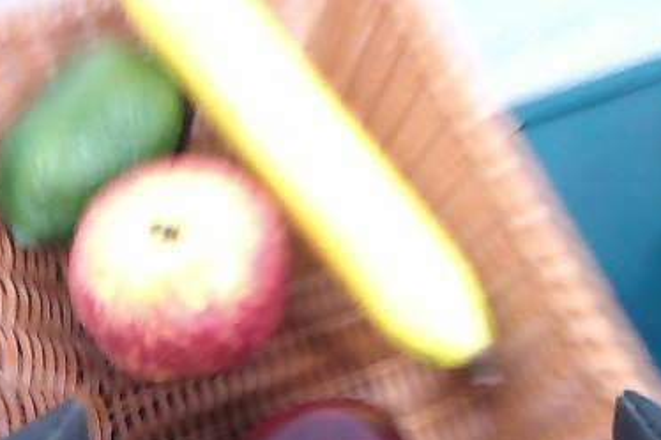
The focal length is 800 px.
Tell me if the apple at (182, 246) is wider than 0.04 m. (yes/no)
Yes
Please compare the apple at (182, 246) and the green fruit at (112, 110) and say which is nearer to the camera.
The closer one is the apple.
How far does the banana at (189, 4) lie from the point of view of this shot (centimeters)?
About 28.2 cm from the camera.
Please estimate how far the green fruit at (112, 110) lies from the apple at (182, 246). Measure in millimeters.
Around 73 mm.
